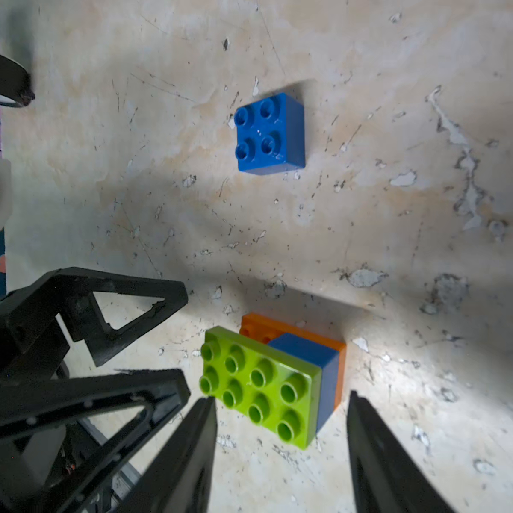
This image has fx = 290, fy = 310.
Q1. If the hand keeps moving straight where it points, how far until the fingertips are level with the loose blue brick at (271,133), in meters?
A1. 0.085 meters.

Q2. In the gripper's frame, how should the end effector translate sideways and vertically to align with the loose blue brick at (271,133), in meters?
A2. 0.001 meters to the left, then 0.073 meters up.

